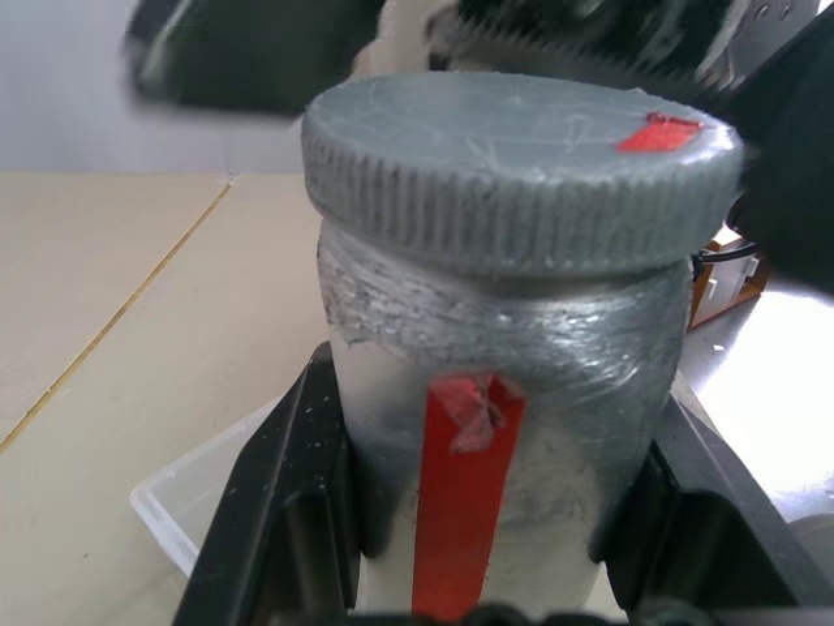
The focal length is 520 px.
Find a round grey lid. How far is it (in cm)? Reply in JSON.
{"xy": [473, 198], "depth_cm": 4.9}
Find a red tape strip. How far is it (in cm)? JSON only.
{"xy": [459, 534], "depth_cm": 6.2}
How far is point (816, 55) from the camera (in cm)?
7.0
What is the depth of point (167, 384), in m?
0.30
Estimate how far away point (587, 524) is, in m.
0.06
